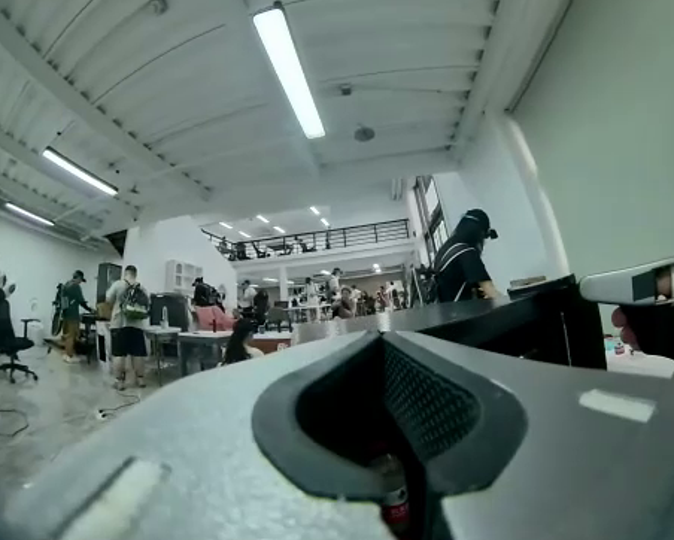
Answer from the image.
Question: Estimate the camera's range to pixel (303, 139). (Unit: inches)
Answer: 88.8 inches

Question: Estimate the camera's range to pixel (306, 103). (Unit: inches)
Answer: 58.1 inches

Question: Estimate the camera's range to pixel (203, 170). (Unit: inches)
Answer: 114.1 inches

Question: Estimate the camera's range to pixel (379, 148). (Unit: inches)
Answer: 102.8 inches

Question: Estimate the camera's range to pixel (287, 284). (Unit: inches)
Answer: 201.3 inches

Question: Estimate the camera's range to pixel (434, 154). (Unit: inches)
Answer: 104.8 inches

